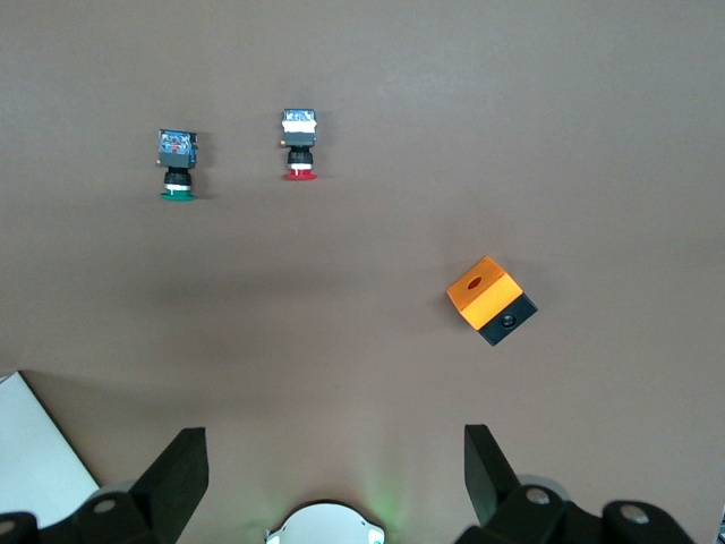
how far away is the surface at (322, 67) from the camera in this shot
Options: 227 mm | 2356 mm | 1080 mm | 495 mm
495 mm
Depth order question: does the surface at (136, 212) come after the surface at (212, 392) going away from the camera?
Options: No | Yes
No
distance from camera to the surface at (219, 185)?
Options: 345 mm | 531 mm
531 mm
Between the surface at (649, 287) and the surface at (574, 24), which is further from where the shot was taken?
Options: the surface at (649, 287) | the surface at (574, 24)
the surface at (649, 287)
How far is the surface at (219, 185) to the surface at (212, 392)?
Options: 571 mm | 77 mm | 150 mm | 292 mm
292 mm
